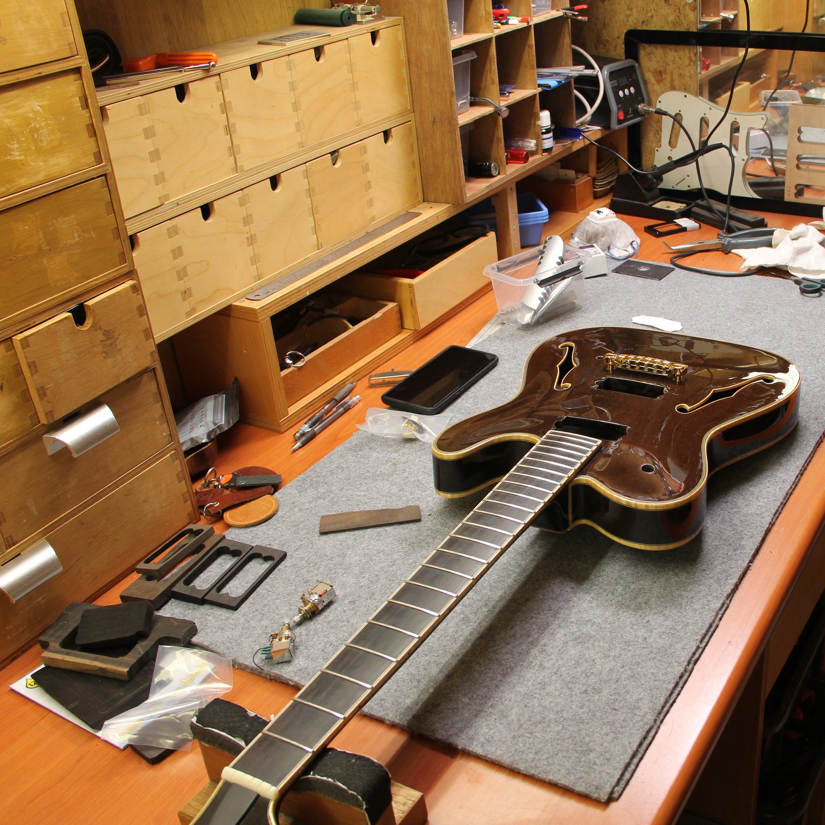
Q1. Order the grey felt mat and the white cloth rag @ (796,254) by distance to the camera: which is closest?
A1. the grey felt mat

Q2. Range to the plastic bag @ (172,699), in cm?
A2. 120 cm

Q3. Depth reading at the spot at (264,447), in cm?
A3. 159 cm

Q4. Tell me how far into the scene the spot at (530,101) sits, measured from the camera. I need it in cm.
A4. 210 cm

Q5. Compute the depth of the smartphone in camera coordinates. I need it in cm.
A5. 166 cm

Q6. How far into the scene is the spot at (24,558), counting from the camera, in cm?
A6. 125 cm

